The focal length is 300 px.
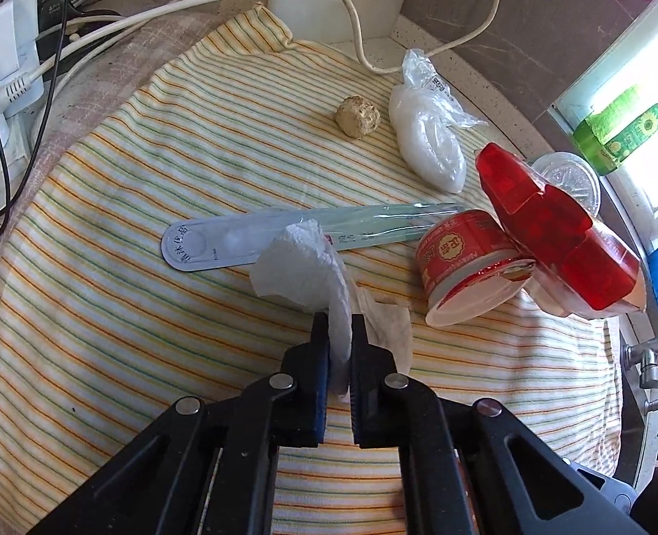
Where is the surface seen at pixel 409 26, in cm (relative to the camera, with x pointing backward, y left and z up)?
(-35.6, -12.8, 38.5)

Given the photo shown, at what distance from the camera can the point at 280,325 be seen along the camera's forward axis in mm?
142

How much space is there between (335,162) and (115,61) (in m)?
0.214

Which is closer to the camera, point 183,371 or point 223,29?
point 183,371

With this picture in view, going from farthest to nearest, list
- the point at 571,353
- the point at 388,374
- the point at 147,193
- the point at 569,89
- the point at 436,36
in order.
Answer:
the point at 436,36, the point at 569,89, the point at 571,353, the point at 147,193, the point at 388,374

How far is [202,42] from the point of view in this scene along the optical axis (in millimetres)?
190

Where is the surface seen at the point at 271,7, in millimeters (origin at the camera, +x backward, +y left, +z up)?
(-195, 55, 235)

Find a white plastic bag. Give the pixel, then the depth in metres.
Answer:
(428, 144), 0.215 metres

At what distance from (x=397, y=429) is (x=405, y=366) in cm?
8.5

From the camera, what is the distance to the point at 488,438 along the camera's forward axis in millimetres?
55

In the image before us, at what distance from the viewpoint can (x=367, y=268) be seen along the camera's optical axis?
0.175 metres

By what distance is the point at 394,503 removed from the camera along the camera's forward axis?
12.2 centimetres

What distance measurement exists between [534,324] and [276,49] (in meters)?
0.340

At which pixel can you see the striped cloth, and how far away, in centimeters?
[140, 212], 13.3 centimeters

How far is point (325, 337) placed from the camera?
0.101 m

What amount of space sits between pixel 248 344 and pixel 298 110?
0.173 meters

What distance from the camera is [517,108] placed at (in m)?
0.360

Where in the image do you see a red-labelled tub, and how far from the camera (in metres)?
(467, 261), 0.139 metres

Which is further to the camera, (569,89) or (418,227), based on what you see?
(569,89)

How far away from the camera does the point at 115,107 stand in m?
0.144

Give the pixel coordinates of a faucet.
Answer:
[652, 358]

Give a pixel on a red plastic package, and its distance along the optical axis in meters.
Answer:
[554,231], 0.091 meters

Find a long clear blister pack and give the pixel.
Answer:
(229, 240)
